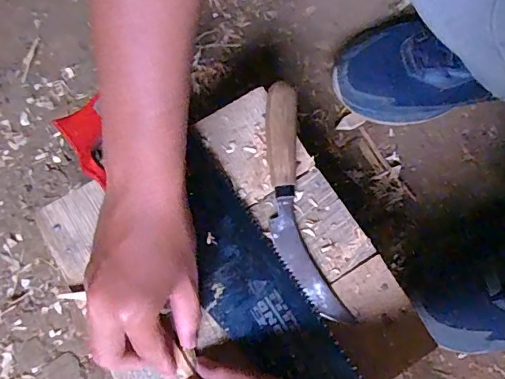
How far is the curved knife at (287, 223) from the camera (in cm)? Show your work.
Opposite edges: (271, 85), (332, 321)
Actual size across the view ≈ 20.1 cm
Size in the image = √((332 - 271)² + (321 - 85)²) = 244 px
Focal length ≈ 470 px
Depth = focal length · actual size / size in the image = 470 · 20.1 / 244 = 38.7 cm
